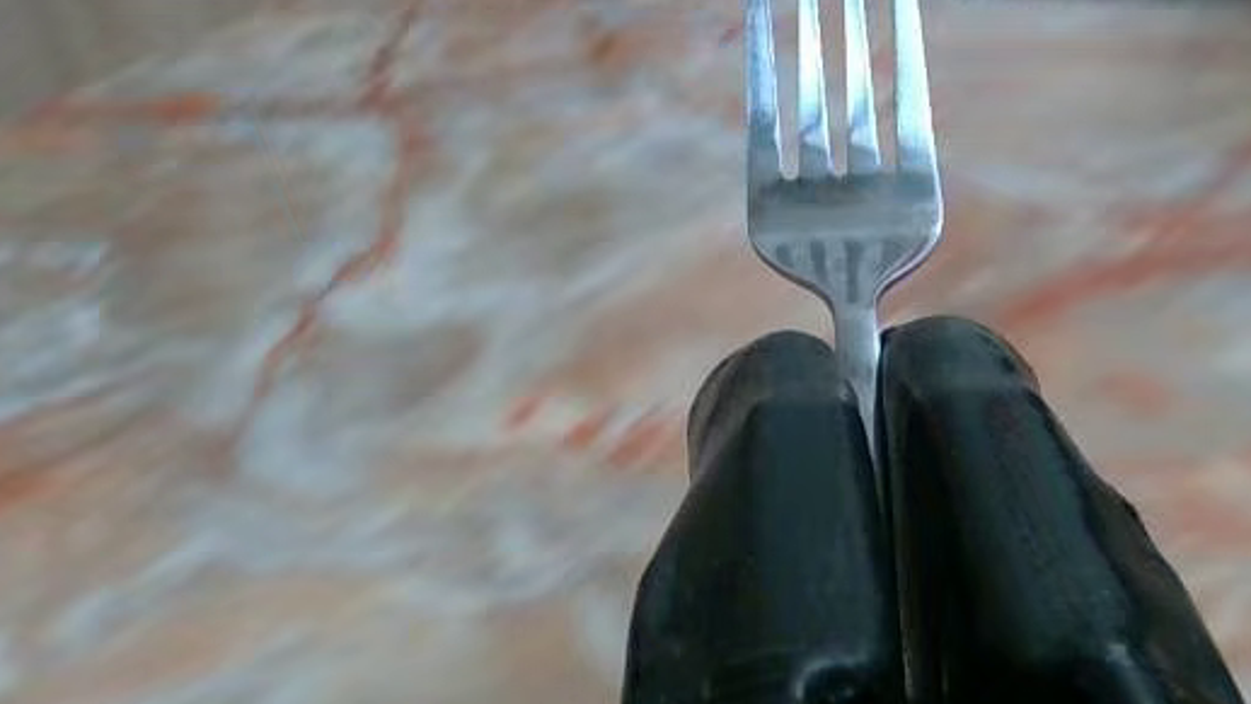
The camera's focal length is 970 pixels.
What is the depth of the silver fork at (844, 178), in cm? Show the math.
Physical size ~ 2.3 cm
Edge pixels: (748, 180), (936, 178)
Size in pixels = sqrt((936 - 748)**2 + (180 - 178)**2) = 188 px
Distance from the camera = focal length * physical size / size in pixels = 970 * 2.3 / 188 = 11.9 cm
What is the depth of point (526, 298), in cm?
37.4
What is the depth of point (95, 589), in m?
0.254
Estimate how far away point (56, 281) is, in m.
0.395
